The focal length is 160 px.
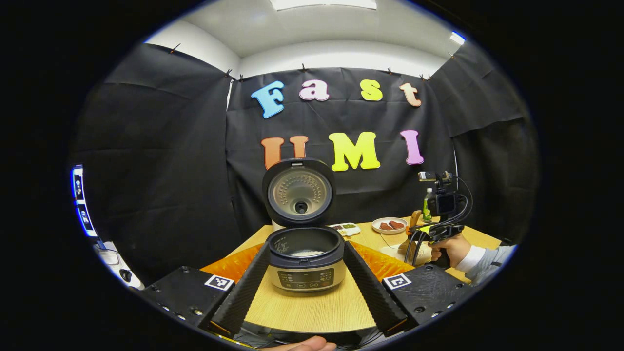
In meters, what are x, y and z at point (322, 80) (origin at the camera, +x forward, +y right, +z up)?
(0.992, 0.094, 0.860)

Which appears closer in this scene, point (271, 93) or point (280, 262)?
point (280, 262)

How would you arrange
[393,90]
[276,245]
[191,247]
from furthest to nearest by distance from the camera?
[393,90]
[191,247]
[276,245]

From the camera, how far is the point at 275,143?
100.8cm

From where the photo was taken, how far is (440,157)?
91.7 cm

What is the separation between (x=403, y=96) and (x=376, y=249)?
4.213 feet

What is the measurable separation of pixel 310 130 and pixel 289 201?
2.363 ft

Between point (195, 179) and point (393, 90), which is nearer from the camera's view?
point (195, 179)

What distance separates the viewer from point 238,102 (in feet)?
3.224

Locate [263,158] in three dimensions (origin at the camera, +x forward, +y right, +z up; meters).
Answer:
(0.994, -0.316, 0.140)

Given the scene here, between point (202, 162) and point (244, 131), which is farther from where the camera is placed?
point (244, 131)

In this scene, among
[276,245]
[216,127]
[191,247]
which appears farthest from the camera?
[216,127]

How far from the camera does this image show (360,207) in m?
1.000

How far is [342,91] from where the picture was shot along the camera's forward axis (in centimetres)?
99.4

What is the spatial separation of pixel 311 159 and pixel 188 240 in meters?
0.835

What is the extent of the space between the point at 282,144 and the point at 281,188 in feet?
2.094

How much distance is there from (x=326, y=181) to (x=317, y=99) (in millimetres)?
861

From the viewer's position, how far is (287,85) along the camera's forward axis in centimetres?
100.1

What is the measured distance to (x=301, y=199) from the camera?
474 millimetres

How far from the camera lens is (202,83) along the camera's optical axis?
2.141ft

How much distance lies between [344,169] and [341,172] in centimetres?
3.5

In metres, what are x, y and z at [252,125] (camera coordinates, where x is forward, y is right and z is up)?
(0.998, -0.418, 0.419)

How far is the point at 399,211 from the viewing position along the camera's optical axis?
3.222 feet
